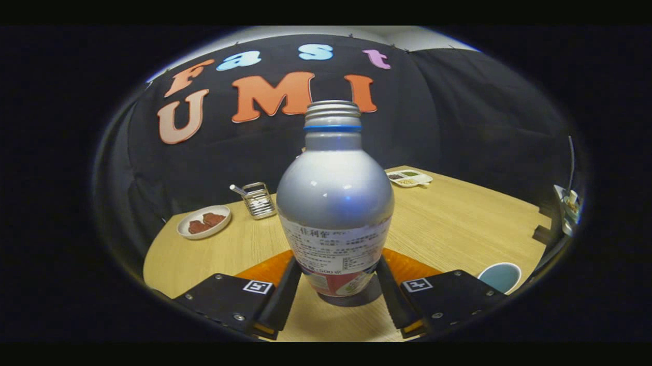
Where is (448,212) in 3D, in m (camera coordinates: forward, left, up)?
(0.301, -0.271, -0.071)

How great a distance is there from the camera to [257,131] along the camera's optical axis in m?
0.51

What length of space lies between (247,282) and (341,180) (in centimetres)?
8.0

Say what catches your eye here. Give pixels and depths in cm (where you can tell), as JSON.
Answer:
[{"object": "orange coaster", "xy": [265, 269], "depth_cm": 9.4}, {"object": "cup", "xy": [500, 276]}, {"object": "silver bottle", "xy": [335, 199], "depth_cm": 7.1}]

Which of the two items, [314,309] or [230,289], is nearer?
[230,289]

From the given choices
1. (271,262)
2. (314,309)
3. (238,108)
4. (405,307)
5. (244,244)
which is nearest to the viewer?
(405,307)

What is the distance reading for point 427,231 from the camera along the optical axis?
0.26m

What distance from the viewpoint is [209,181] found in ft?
1.69

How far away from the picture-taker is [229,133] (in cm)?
48.2

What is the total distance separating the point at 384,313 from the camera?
12.8 centimetres

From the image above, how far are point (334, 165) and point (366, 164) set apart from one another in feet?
0.05

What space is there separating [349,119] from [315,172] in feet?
0.11

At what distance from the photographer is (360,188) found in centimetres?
7.3

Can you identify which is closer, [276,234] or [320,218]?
[320,218]

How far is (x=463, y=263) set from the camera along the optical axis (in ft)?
0.54

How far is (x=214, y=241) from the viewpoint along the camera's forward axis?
31.4 cm

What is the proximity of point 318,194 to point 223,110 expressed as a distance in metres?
0.58

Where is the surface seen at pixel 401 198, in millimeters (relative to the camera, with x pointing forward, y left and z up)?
(398, -191, -44)
